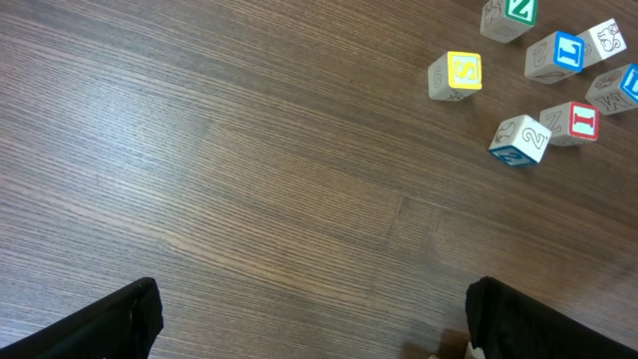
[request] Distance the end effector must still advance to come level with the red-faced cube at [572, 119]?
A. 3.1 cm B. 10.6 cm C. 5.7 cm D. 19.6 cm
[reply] D
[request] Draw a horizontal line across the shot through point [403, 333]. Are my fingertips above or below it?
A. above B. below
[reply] A
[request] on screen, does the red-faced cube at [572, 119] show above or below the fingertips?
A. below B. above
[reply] B
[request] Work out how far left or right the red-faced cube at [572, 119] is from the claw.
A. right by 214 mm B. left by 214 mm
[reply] A
